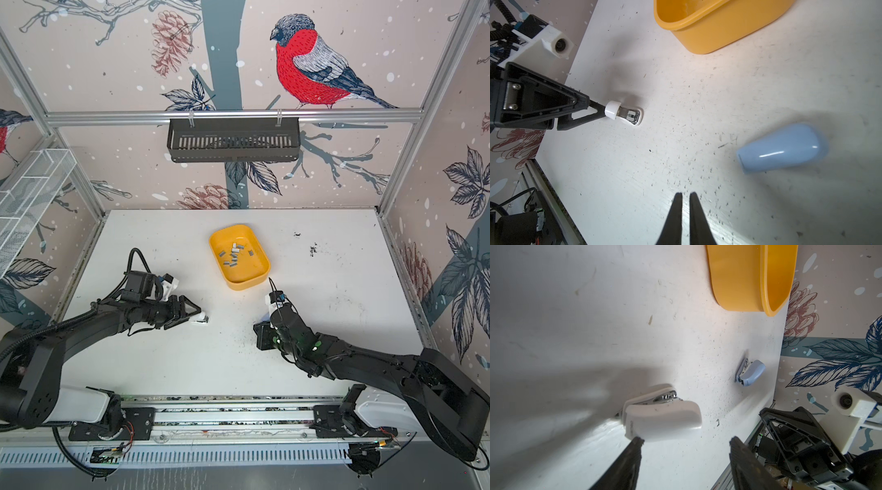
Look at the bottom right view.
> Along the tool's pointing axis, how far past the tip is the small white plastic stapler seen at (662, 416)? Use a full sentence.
In the pointing direction, the distance still to close between the jaws and the small white plastic stapler seen at (662, 416) is 1.4 centimetres.
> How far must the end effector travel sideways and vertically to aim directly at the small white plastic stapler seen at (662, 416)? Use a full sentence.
You point straight at the small white plastic stapler seen at (662, 416) after moving 1.6 centimetres left and 1.0 centimetres up.
